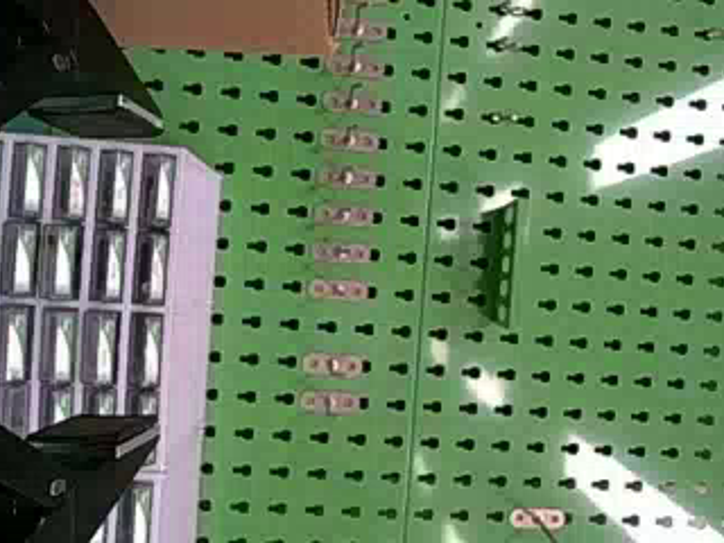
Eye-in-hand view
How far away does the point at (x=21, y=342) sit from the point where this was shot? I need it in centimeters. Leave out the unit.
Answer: 56.7
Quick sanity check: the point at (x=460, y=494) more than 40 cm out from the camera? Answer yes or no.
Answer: Yes
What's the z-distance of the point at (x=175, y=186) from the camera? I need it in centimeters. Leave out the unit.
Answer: 58.6
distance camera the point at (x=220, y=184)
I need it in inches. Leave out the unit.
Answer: 29.9
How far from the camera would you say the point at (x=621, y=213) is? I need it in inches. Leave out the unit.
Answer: 31.1
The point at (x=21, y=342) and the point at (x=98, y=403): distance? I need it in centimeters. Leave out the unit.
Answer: 11.0
